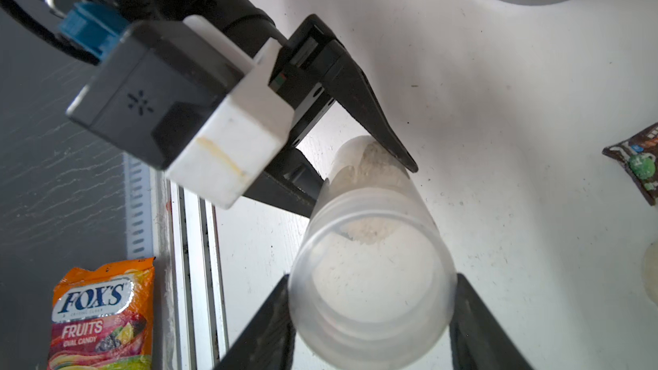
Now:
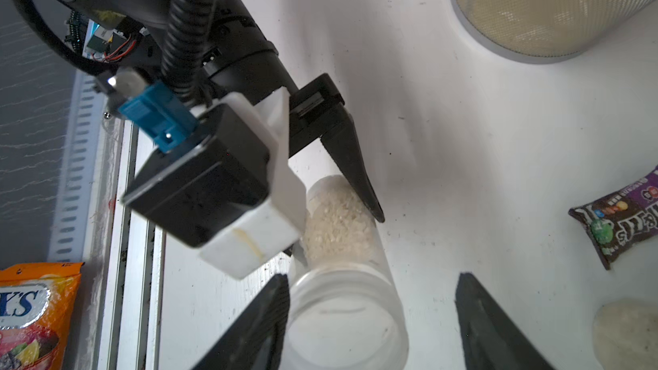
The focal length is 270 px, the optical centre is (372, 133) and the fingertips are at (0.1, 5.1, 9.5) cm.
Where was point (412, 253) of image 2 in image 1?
[441, 215]
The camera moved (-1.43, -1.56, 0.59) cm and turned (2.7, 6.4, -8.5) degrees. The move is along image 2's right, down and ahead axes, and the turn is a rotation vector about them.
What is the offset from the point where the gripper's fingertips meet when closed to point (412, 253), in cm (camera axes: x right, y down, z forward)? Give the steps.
Same point in image 1: (441, 215)
Lens distortion: small, but non-square pixels can throw off triangulation
Estimated depth ≈ 29.2 cm
Right of the camera ≈ 4.3 cm
Down from the camera ≈ 12.2 cm
Offset = (right, down, depth) − fingertips = (4.3, 12.2, 29.2) − (0.1, 5.1, 9.5) = (4.2, 7.1, 19.7) cm
Between the fingers? no
